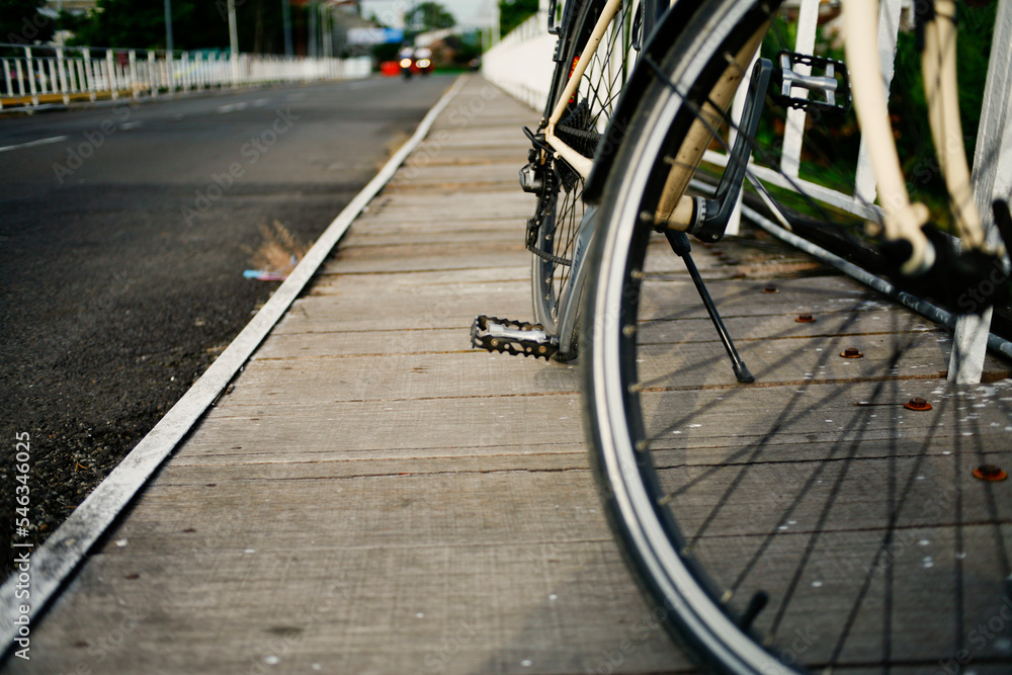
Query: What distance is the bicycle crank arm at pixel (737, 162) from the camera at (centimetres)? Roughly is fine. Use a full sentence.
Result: Seen from the camera, the bicycle crank arm at pixel (737, 162) lies at a depth of 90 centimeters.
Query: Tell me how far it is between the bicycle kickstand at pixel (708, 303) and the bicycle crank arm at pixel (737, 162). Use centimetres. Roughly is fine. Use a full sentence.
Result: As the crow flies, the bicycle kickstand at pixel (708, 303) to the bicycle crank arm at pixel (737, 162) is 17 centimeters.
